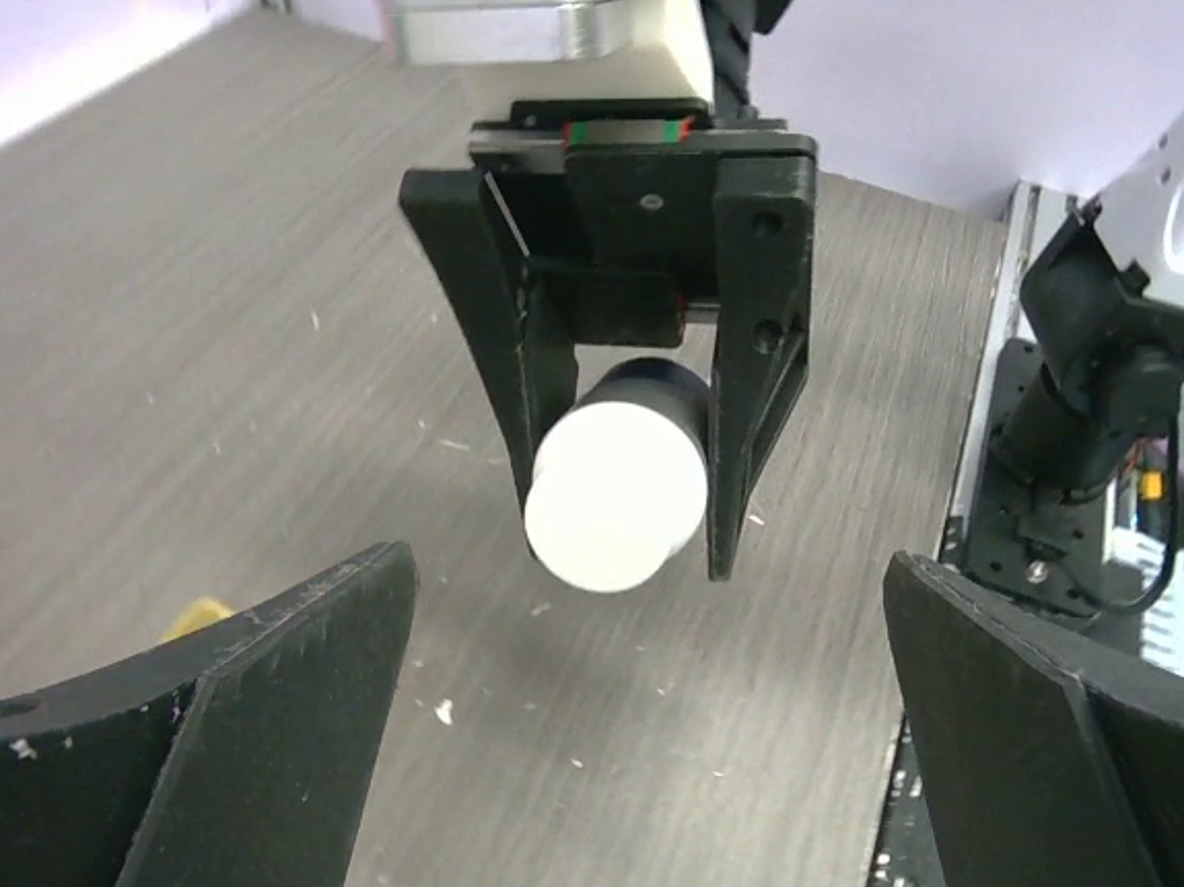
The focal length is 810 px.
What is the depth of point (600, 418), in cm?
21.8
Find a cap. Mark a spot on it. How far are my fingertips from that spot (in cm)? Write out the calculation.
Where the fingertips would meet: pixel (647, 564), depth ≈ 14.9 cm
Cap: pixel (614, 501), depth ≈ 20.2 cm
Ahead = object depth − fingertip depth = 20.2 − 14.9 = 5.3 cm
Right of the fingertips ≈ -0.9 cm
Down from the fingertips ≈ -1.0 cm
Distance = √(ahead² + right² + down²) = √(5.3² + (-0.9)² + (-1.0)²) = 5.5 cm
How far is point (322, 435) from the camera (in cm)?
44.3
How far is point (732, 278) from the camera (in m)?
0.198
